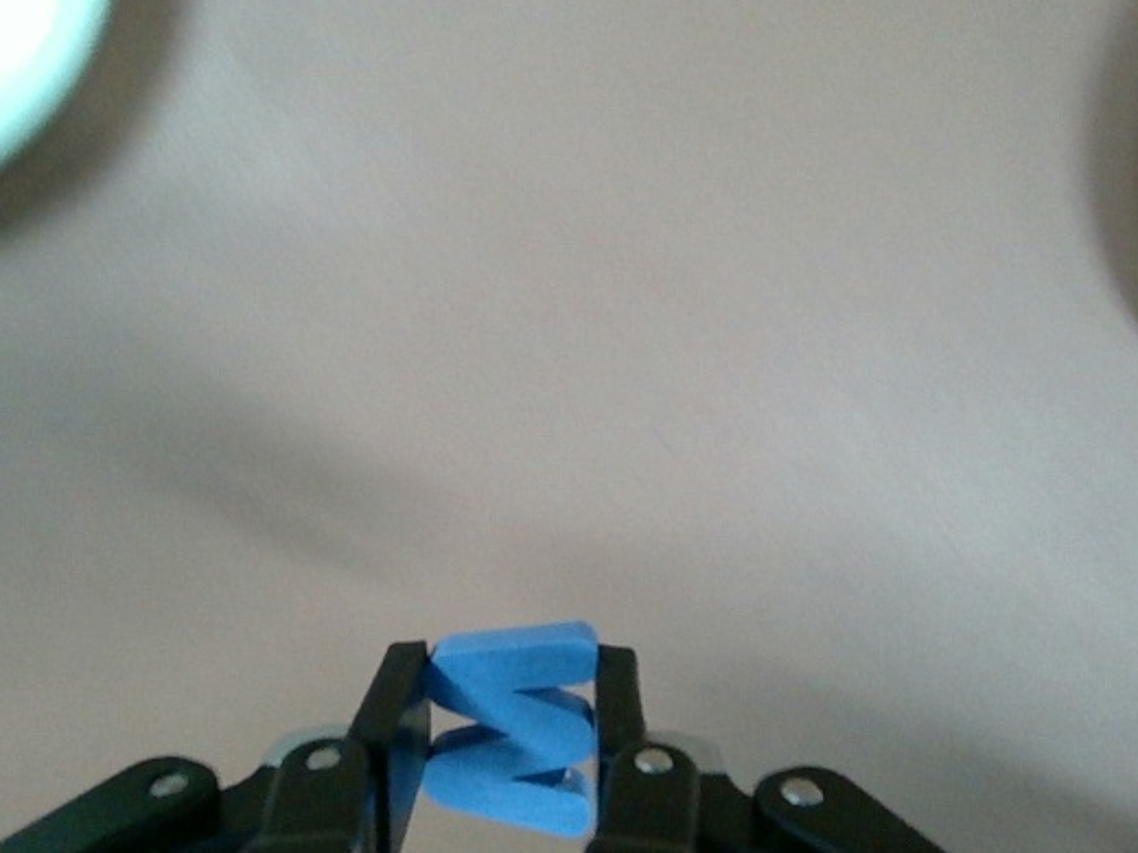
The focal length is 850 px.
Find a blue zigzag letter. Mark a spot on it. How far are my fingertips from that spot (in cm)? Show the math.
Where the fingertips would meet: pixel (509, 721), depth: about 16.4 cm
Blue zigzag letter: pixel (504, 768), depth: about 14.9 cm
Forward = object depth - fingertip depth = 14.9 - 16.4 = -1.5 cm
Right of the fingertips: about 0.0 cm
Down from the fingertips: about 0.3 cm
Total distance = sqrt(forward^2 + right^2 + down^2) = sqrt((-1.5)^2 + 0.0^2 + 0.3^2) = 1.5 cm
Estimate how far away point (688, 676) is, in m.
0.298
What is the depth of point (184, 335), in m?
0.281
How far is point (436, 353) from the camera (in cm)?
28.7
